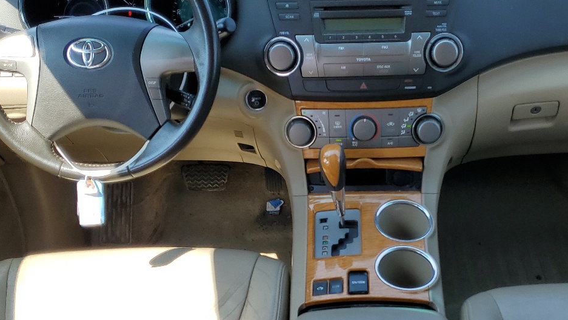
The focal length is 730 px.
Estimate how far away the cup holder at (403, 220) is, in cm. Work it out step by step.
Edge pixels: (374, 220), (432, 220)
Actual size ≈ 9.3 cm
Size in the image = 432 - 374 = 58 px
Distance = focal length · actual size / size in the image = 730 · 9.3 / 58 = 117.1 cm
